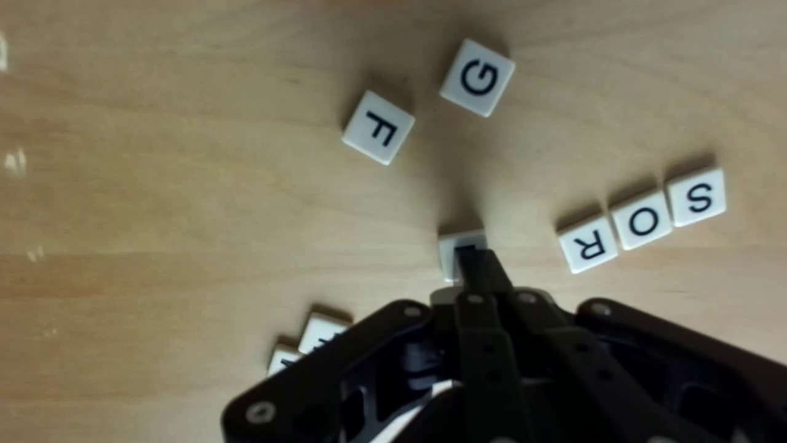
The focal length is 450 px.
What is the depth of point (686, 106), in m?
0.154
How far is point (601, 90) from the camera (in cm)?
15.0
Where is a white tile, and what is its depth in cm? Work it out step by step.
Pixel: (482, 69)
Edges: (451, 65), (502, 91)
Size in pixels = √((502 − 451)² + (91 − 65)²) = 57 px
Real size ≈ 1.9 cm
Distance = focal length × real size / size in pixels = 450 × 1.9 / 57 = 15.0 cm
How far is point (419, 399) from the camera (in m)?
0.122
